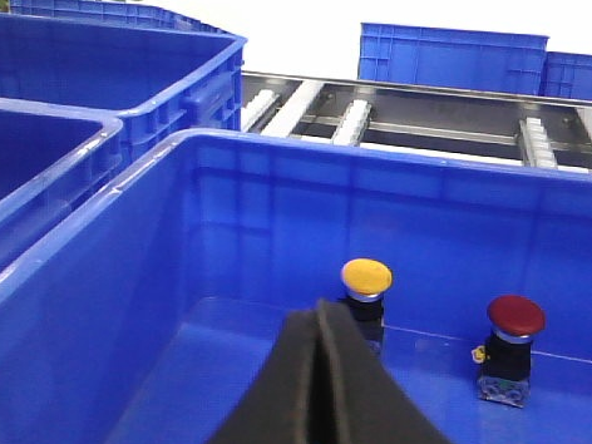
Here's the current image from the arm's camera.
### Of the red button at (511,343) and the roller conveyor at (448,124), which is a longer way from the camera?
My answer is the roller conveyor.

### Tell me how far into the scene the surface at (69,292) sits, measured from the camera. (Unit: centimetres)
About 33.8 cm from the camera.

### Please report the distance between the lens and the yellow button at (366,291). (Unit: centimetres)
Its depth is about 43.4 cm.

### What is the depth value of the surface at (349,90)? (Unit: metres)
It's 1.047 m away.

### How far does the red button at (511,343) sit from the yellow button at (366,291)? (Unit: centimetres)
About 10.0 cm apart.

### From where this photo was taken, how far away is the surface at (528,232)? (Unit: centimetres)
Approximately 43.5 cm.

